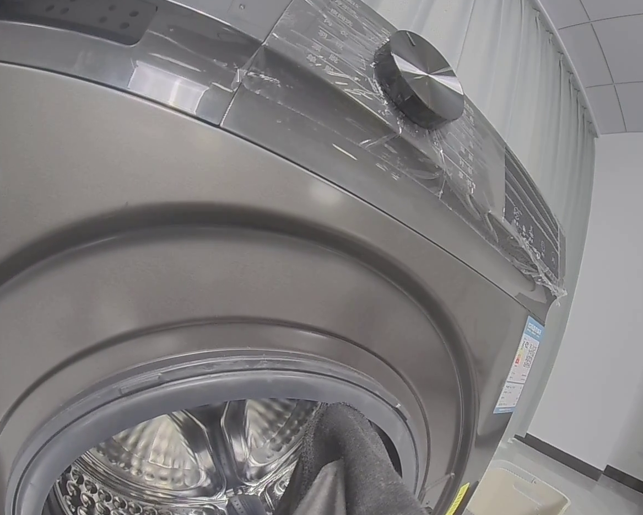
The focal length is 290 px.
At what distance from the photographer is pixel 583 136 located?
172.5 centimetres

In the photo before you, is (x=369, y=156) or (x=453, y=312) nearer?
(x=369, y=156)

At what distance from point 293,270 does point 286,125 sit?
0.221 feet

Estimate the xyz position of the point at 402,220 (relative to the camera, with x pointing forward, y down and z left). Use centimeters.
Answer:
(15.6, -2.1, -4.5)

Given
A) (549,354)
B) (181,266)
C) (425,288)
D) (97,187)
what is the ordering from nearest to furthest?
(97,187) → (181,266) → (425,288) → (549,354)

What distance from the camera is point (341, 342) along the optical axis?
0.523ft

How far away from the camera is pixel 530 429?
1.66 meters

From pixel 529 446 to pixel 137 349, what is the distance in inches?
106.18

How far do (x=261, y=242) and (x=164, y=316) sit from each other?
0.06 meters

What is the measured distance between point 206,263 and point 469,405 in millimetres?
247

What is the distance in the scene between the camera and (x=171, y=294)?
0.390 ft

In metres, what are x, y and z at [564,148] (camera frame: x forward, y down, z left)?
(1.478, -0.802, -1.564)

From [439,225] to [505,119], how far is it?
134.3 cm

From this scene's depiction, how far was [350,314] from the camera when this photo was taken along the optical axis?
0.523 ft

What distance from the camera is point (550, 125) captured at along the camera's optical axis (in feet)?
4.46

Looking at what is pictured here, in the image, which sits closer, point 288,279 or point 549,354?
point 288,279

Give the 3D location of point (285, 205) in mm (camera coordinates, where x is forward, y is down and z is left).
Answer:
(129, -23, 16)

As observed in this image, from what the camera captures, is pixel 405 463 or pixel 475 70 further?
pixel 475 70

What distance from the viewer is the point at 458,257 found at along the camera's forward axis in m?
0.18

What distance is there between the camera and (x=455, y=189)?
0.17m

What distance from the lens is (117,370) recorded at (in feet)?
0.35

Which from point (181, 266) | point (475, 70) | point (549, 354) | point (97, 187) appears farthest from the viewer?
point (549, 354)
